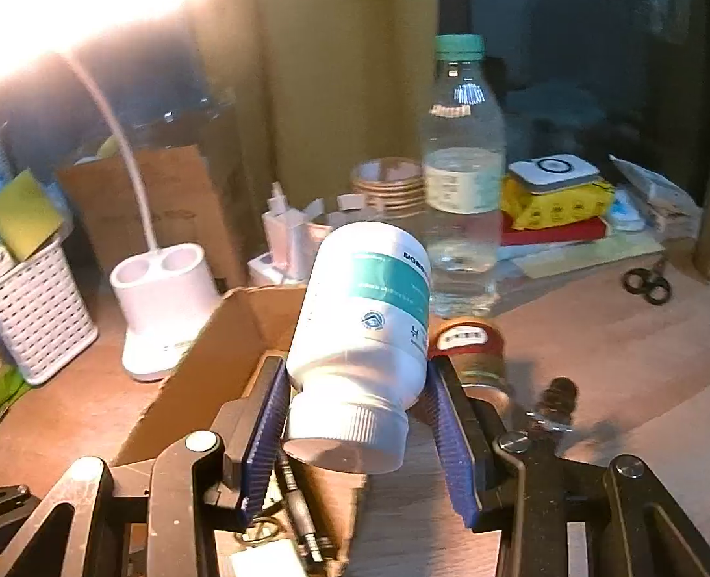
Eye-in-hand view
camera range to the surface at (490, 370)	9 inches
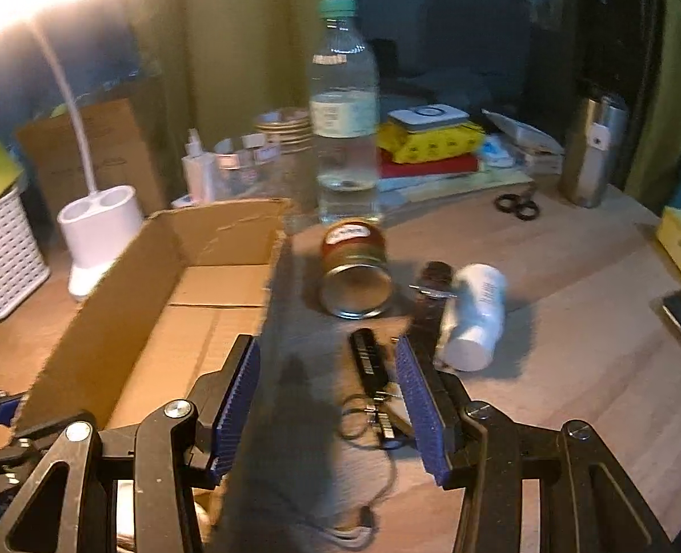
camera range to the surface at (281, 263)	9 inches
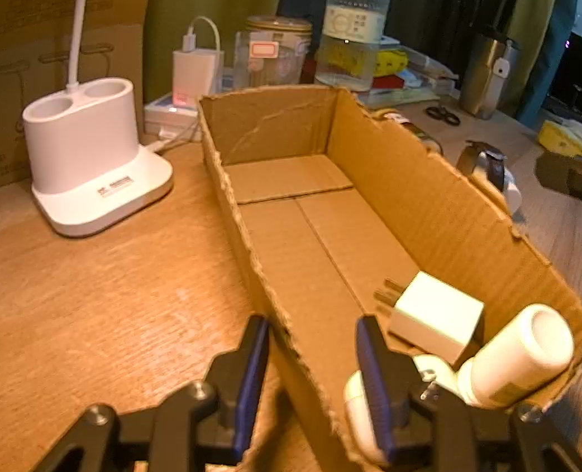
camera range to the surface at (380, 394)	3 inches
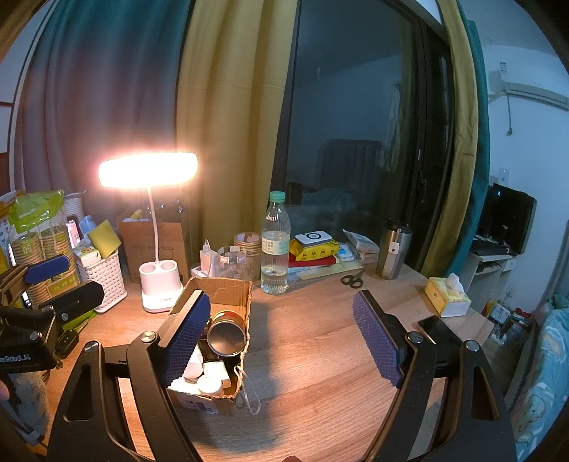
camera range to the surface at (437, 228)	39 inches
